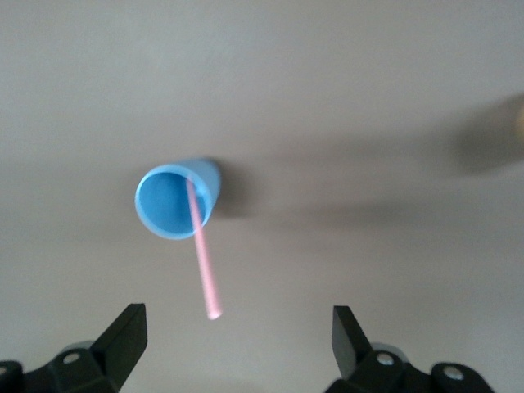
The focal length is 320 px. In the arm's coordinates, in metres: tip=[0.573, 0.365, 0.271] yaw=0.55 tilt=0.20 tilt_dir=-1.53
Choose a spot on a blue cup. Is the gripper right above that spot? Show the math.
Blue cup: pixel (160, 196)
Where the gripper would land: (273, 185)
Gap right in the image ≈ -0.130 m
Gap up in the image ≈ -0.001 m
Image right, in the arm's axes = (cos(yaw), sin(yaw)) = (cos(0.55), sin(0.55)) = (0.853, 0.523)
Image up, in the arm's axes = (-sin(yaw), cos(yaw)) = (-0.523, 0.853)
Move = gap right * image right + gap up * image up = -0.130 * (0.853, 0.523) + (-0.001) * (-0.523, 0.853) = (-0.110, -0.069) m
Goal = tip + move = (0.573, 0.365) + (-0.110, -0.069) = (0.463, 0.296) m
Length of the move = sqrt((-0.110)^2 + (-0.069)^2) = 0.130 m
Lined up (within 0.02 m)? 0.130 >= 0.02, so no
